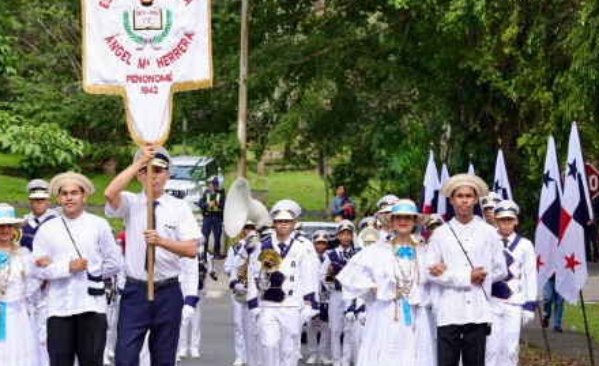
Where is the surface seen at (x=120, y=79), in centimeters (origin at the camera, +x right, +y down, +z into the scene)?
(-135, -78, 1269)

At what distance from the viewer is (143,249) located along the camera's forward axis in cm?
1184

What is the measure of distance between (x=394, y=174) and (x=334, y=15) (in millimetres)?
5074

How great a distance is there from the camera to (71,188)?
1295 cm

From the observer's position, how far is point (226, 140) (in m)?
40.2

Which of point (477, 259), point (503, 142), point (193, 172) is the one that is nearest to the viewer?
point (477, 259)

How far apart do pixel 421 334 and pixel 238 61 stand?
86.8ft

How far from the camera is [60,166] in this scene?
2400 cm

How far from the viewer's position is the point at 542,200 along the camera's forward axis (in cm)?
2068

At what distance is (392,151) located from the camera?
38818 mm

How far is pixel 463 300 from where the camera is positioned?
13.2 m

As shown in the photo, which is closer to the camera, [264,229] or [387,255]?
[387,255]

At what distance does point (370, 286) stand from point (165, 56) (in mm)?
2491

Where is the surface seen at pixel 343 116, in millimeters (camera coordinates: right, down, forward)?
(1029, -1552, 39173)

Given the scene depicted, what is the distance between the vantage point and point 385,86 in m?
38.7

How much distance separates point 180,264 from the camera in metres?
12.3

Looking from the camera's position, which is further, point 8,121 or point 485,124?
point 485,124

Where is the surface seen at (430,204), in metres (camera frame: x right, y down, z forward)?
(2.13, 0.35, 27.29)

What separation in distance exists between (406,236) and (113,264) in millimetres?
2322

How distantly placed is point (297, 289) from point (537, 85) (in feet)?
32.6

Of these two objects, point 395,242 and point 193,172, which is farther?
point 193,172

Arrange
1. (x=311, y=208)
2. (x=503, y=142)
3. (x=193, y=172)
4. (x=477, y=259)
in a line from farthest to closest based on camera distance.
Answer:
(x=311, y=208)
(x=193, y=172)
(x=503, y=142)
(x=477, y=259)

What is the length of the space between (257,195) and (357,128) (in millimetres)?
13213
